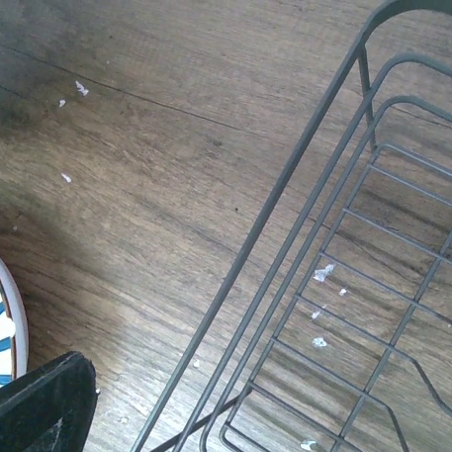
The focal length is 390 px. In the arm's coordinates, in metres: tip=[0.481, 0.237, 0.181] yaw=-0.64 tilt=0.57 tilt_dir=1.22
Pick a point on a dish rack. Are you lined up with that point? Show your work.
Dish rack: at (321, 294)
Where the gripper would land: (317, 315)
Offset right in the image ≈ 0.003 m
Offset up in the image ≈ 0.013 m
Image right, in the arm's axes = (cos(yaw), sin(yaw)) = (cos(-0.64), sin(-0.64)) = (0.802, -0.597)
Image up, in the arm's axes = (-sin(yaw), cos(yaw)) = (0.597, 0.802)
Move = offset right × image right + offset up × image up = 0.003 × (0.802, -0.597) + 0.013 × (0.597, 0.802) = (0.010, 0.009) m
Goal = tip + move = (0.481, 0.237) + (0.010, 0.009) = (0.491, 0.246) m
Length of the move = √(0.010² + 0.009²) = 0.013 m
Lined up (within 0.02 m)? 0.013 < 0.02, so yes
